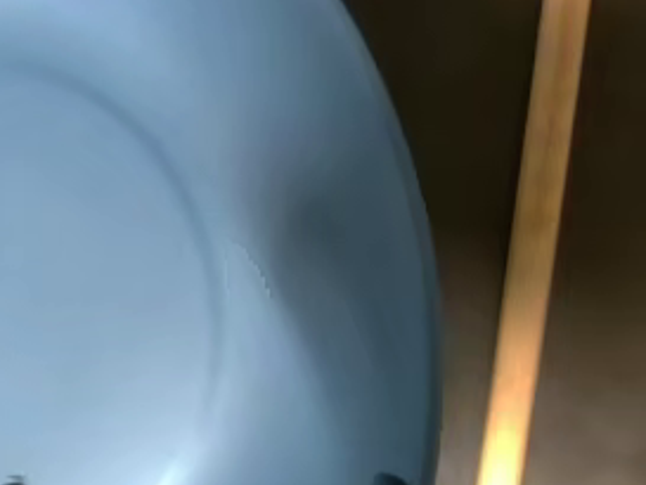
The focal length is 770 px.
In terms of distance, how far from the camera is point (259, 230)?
0.477 ft

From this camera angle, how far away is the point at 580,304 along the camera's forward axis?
14.8 centimetres

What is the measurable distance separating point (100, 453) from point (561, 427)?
91mm

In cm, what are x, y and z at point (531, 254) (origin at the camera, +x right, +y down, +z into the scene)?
(3.7, 0.2, 14.9)

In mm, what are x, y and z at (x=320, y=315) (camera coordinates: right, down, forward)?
(-1, 13, 139)

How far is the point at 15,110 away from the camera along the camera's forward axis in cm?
15.7

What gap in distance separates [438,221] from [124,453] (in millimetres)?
80

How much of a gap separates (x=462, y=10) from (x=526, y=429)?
78mm

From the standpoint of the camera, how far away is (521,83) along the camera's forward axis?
149 mm

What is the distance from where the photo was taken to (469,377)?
0.15 meters

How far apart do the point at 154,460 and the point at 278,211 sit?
59mm

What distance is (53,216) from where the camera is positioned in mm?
158

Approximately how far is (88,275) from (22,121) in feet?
0.12

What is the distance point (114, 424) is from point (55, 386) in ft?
0.05

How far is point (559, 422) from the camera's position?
14.9 centimetres

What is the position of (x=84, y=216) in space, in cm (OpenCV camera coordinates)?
(-5.0, -0.6, 15.7)

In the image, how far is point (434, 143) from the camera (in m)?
0.15

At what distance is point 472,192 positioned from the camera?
0.15 metres
